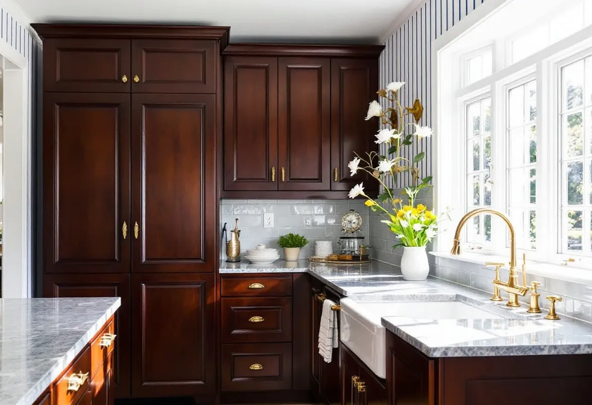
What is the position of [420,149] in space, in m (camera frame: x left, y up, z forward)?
(-0.74, 0.31, 3.46)

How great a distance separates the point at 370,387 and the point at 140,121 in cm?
231

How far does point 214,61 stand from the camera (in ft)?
12.4

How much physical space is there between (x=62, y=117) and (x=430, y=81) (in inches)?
90.1

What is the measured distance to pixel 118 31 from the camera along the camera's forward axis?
3.71 m

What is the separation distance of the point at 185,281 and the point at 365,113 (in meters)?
1.69

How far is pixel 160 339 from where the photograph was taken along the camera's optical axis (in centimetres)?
372

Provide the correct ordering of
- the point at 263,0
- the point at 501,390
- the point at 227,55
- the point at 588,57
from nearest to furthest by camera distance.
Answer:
the point at 501,390 → the point at 588,57 → the point at 263,0 → the point at 227,55

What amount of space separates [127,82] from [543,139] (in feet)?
8.31

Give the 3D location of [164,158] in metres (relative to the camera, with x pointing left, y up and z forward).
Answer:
(0.84, 0.28, 3.75)

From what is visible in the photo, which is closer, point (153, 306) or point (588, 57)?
point (588, 57)

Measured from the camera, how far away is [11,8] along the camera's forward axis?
11.3 feet

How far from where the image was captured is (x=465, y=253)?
3.03m

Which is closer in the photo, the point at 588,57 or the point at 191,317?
the point at 588,57

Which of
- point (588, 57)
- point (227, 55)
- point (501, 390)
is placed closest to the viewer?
point (501, 390)

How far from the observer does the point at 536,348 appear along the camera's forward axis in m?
1.60

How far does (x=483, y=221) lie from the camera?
3.05 metres

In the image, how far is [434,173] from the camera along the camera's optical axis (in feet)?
10.5

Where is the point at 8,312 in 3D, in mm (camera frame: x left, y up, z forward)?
(1049, -400, 2131)

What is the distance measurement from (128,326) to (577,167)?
2745mm

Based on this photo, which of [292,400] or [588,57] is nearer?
[588,57]

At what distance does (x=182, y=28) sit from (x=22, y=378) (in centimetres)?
285

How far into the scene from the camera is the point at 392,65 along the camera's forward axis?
3897 mm
